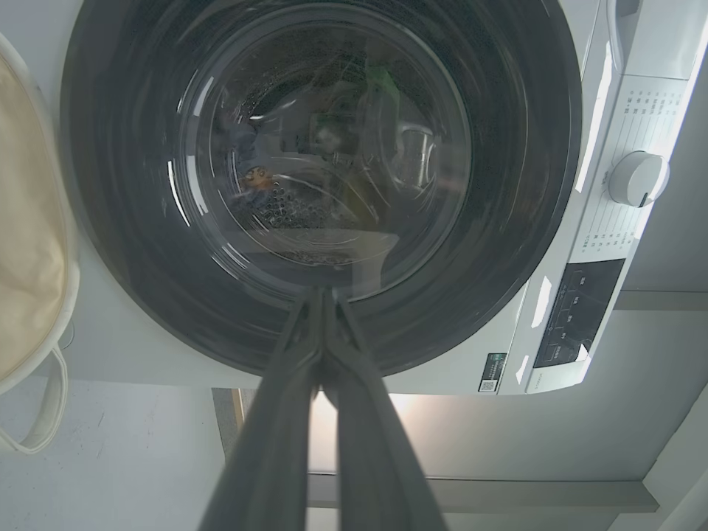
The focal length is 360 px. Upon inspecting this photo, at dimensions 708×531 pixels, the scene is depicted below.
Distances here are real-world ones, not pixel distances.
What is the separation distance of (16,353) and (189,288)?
16.7cm

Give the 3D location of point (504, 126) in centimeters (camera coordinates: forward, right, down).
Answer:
(35.5, 14.5, -13.5)

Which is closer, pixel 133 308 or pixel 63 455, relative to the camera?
pixel 133 308

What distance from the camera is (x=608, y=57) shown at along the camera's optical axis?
13.82 inches

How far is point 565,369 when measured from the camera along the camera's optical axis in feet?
1.70

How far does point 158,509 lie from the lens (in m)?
1.02

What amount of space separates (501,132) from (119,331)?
1.755 ft

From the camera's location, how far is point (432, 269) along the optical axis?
0.42 meters

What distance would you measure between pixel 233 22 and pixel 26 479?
778 millimetres

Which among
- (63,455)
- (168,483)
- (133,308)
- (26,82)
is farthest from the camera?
(168,483)

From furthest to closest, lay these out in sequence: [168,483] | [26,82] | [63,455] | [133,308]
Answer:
[168,483] > [63,455] > [133,308] > [26,82]

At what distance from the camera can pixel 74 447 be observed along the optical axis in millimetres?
679

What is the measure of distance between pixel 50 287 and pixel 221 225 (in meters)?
0.19

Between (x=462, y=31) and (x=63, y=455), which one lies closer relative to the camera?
(x=462, y=31)

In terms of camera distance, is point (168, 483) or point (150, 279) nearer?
point (150, 279)

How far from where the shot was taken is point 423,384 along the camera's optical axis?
479 millimetres

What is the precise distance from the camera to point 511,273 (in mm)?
403

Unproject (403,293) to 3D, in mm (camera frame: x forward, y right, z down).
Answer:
(431, 58, 34)

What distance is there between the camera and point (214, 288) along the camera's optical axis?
42.0 cm

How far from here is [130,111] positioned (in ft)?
1.06

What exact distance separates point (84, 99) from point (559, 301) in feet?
1.85

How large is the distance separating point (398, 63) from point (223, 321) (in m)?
0.34

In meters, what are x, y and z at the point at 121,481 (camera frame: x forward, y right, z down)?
(0.835, -0.562, 0.526)
